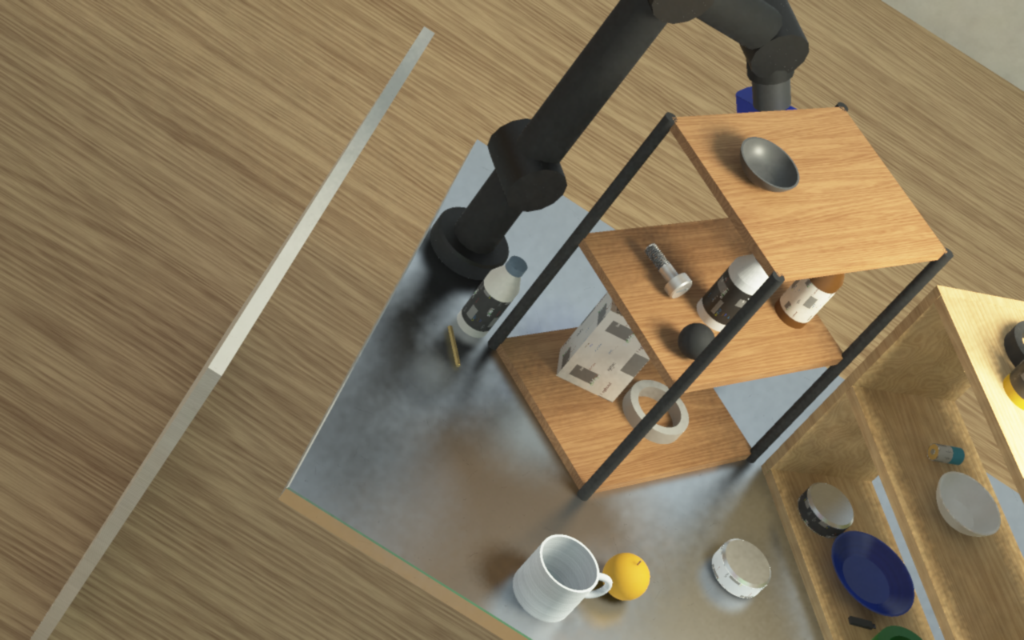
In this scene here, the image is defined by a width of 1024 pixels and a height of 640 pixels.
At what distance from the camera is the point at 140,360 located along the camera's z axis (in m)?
3.710

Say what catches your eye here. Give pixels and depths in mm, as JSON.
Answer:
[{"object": "plug", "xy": [861, 622], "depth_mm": 3164}]

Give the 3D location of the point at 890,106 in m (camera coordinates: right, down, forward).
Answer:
(0.982, -0.554, 5.552)

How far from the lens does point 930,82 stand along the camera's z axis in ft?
18.839

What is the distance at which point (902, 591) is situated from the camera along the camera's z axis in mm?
3245

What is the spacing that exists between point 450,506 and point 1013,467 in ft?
2.496

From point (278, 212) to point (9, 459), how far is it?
890 millimetres

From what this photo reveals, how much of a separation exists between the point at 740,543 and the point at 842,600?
0.191 m

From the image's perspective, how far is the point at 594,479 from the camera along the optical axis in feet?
9.978

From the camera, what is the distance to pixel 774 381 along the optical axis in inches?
136.66

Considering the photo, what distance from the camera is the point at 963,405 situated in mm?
4862

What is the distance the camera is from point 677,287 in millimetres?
3007

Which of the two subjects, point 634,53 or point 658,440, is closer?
point 634,53

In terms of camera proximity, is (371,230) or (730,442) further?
(371,230)

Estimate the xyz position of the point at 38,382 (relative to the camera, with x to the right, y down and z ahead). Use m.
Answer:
(-0.790, 0.105, 3.565)

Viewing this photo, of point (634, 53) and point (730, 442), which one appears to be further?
point (730, 442)

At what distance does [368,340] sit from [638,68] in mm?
2172

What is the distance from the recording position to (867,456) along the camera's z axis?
333.6 cm
